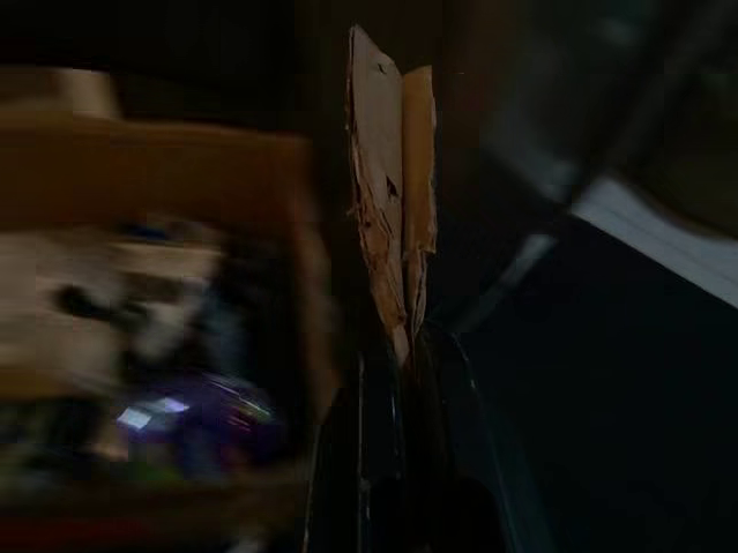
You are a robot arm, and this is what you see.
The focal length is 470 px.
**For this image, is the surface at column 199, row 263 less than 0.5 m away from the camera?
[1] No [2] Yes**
[2] Yes

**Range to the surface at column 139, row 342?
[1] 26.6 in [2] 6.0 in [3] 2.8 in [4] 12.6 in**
[4] 12.6 in

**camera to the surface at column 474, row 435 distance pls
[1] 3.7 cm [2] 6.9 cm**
[2] 6.9 cm

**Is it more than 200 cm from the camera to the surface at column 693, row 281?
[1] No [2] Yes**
[1] No

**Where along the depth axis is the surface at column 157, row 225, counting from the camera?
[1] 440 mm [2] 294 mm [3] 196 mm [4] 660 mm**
[1] 440 mm

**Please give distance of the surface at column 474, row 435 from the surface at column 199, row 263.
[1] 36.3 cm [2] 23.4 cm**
[1] 36.3 cm

